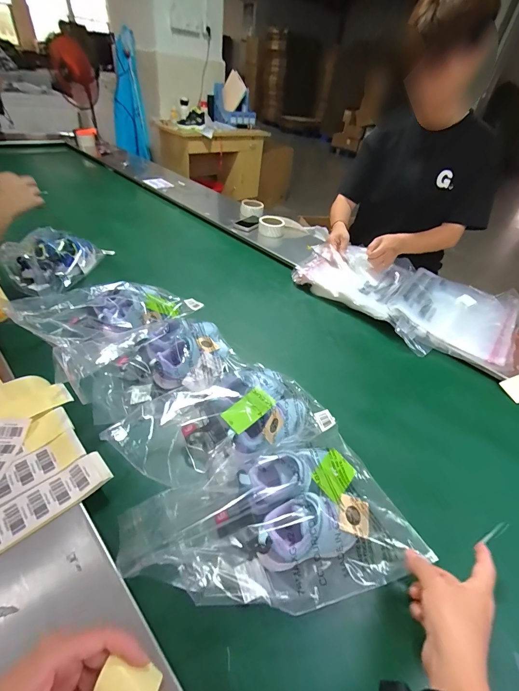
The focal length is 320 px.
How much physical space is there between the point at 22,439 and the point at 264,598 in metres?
0.39

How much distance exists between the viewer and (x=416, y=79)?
0.83 m

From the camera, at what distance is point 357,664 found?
348 mm

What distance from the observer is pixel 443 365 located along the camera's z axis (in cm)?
71.9

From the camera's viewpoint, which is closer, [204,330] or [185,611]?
[185,611]

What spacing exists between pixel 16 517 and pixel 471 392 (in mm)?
804

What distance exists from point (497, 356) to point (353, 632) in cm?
63.3

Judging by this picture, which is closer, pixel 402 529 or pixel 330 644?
pixel 330 644

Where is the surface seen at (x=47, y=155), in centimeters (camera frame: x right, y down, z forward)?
(-115.5, -103.2, 171.8)

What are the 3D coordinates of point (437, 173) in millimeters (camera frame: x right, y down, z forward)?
(545, -529, 969)

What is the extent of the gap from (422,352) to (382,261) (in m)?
0.31

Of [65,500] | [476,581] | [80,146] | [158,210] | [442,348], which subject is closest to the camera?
[476,581]

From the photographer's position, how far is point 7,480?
410 mm

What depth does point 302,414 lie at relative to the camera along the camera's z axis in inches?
20.78

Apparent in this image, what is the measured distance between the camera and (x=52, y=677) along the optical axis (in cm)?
24.8

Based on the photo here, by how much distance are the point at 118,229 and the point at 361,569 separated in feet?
4.14

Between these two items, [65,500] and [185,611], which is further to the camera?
[65,500]

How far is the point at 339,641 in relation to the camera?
36.3cm

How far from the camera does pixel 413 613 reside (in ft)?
1.15

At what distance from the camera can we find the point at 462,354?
730 millimetres

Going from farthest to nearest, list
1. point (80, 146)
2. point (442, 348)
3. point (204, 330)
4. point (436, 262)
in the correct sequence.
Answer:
point (80, 146)
point (436, 262)
point (442, 348)
point (204, 330)

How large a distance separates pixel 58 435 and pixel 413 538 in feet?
1.69

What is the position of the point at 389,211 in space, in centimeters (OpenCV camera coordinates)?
(45.4, -46.8, 110.4)
